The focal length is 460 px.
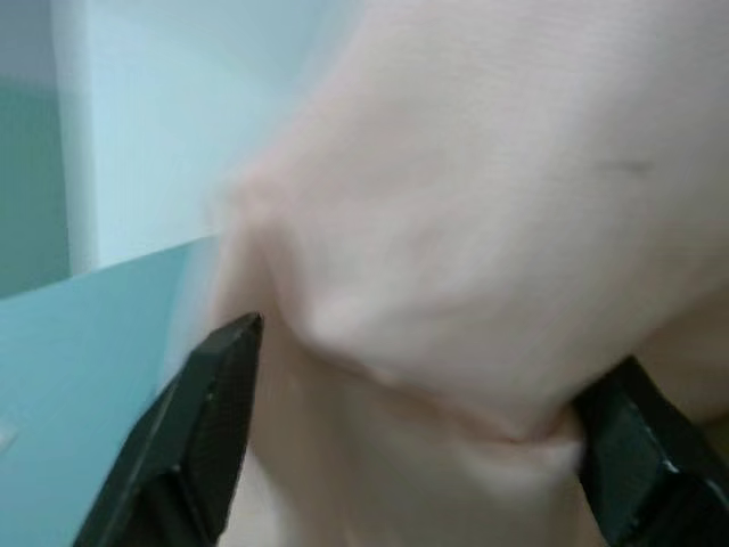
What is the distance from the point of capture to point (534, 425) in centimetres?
8.2

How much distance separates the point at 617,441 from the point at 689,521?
0.043 feet

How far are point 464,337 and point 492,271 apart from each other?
1.4 cm

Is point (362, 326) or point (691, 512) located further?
point (362, 326)

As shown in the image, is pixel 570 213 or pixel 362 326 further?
pixel 362 326

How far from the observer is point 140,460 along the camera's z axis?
0.067 m

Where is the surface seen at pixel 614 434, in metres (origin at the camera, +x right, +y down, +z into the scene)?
(0.042, 0.028, 0.077)

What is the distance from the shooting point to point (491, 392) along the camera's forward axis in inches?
3.07

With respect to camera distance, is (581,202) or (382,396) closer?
(581,202)

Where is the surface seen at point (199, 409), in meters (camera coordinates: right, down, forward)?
(-0.027, 0.023, 0.075)

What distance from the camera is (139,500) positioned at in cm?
6.3

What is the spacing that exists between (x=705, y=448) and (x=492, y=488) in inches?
1.42

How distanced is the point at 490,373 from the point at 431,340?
0.038 ft

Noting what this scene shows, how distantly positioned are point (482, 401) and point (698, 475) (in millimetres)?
31

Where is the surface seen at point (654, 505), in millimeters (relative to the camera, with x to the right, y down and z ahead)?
(43, 35, 69)

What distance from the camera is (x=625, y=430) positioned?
7.5cm

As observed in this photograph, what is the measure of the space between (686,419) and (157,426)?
0.271 ft

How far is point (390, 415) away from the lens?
0.301ft

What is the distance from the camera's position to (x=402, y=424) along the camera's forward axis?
0.091 meters

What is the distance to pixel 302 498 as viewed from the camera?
0.104 metres

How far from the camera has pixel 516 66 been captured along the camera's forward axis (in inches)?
2.68
